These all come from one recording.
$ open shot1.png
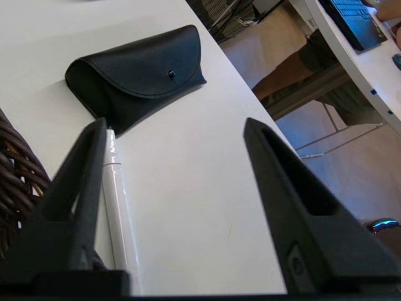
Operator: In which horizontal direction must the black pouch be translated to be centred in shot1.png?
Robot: right
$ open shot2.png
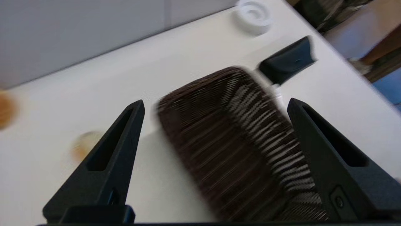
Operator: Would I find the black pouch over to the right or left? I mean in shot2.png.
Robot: right
